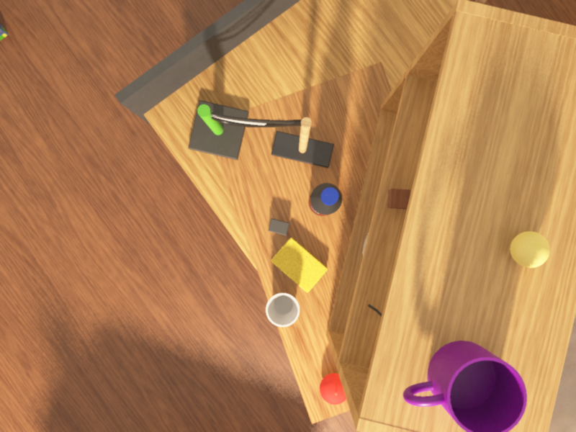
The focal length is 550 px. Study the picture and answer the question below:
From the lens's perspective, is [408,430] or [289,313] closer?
[408,430]

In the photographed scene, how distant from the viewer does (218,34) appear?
3.478 ft

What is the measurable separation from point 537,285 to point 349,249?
1.831 feet

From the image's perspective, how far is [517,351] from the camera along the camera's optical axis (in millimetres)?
622

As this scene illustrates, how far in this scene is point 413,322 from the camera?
623 mm

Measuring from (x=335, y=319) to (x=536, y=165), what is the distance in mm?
626

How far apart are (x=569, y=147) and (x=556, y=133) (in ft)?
0.07

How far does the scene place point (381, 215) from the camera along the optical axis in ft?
2.93

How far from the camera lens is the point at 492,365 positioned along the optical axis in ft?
2.03

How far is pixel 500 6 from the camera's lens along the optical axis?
191.9 cm

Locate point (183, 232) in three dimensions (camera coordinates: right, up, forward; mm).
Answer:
(-365, -56, 1912)

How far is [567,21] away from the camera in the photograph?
1916 mm

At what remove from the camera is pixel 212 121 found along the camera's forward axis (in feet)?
3.38

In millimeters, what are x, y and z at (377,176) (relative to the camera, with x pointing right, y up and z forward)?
(190, 83, 1162)

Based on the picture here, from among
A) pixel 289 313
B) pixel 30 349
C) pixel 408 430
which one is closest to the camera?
pixel 408 430

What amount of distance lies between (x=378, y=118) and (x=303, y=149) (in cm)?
19.0

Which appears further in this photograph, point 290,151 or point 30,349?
point 30,349

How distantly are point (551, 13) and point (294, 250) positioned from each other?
1.42 m

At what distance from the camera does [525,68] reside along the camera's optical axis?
24.73 inches

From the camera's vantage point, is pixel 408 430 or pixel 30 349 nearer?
pixel 408 430

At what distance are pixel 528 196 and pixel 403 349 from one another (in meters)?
0.22

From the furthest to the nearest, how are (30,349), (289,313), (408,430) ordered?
(30,349)
(289,313)
(408,430)

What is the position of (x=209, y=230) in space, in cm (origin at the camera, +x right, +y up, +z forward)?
(-27.2, -4.9, 191.1)
